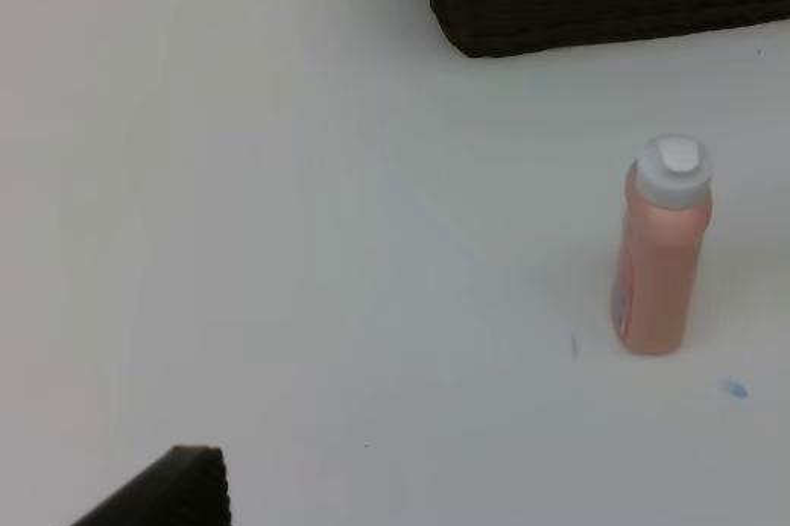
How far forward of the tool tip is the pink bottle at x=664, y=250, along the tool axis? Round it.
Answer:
Approx. 23 cm.
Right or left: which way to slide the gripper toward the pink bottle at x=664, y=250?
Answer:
The pink bottle at x=664, y=250? right.
